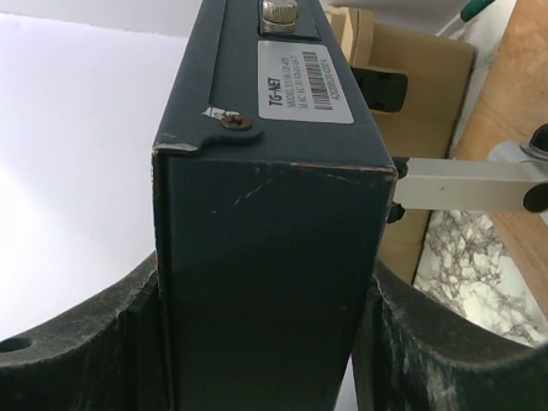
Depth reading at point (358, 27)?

60.2 centimetres

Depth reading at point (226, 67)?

11.4 centimetres

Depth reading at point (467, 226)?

61.8 centimetres

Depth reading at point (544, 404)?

3.6 centimetres

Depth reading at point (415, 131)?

67.2 centimetres

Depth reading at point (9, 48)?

93.1 centimetres

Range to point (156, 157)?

8.2 centimetres

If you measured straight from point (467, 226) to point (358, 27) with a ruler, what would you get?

29.1 centimetres

